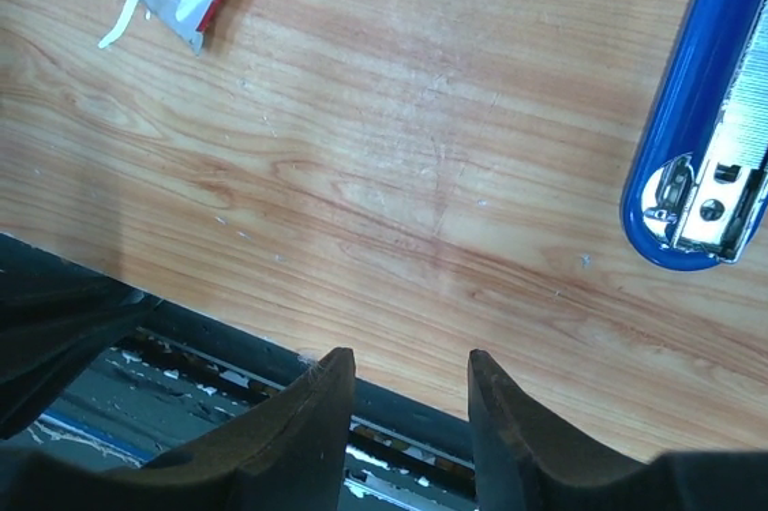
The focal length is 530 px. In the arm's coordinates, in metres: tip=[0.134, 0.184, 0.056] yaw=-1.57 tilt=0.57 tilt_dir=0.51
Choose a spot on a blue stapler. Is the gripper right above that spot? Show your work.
Blue stapler: pixel (759, 33)
Where the gripper would land: (453, 302)
Error right in the image ~ 0.074 m
Error up in the image ~ 0.085 m
Image right, in the arm's axes = (cos(yaw), sin(yaw)) = (cos(-1.57), sin(-1.57)) = (0.001, -1.000)
Image up, in the arm's axes = (-sin(yaw), cos(yaw)) = (1.000, 0.001)
Move = error right * image right + error up * image up = 0.074 * (0.001, -1.000) + 0.085 * (1.000, 0.001) = (0.085, -0.074) m
Goal = tip + move = (0.134, 0.184) + (0.085, -0.074) = (0.219, 0.110) m
Distance to move = sqrt(0.085**2 + (-0.074)**2) = 0.113 m
Lined up (within 0.02 m)? 0.113 >= 0.02, so no
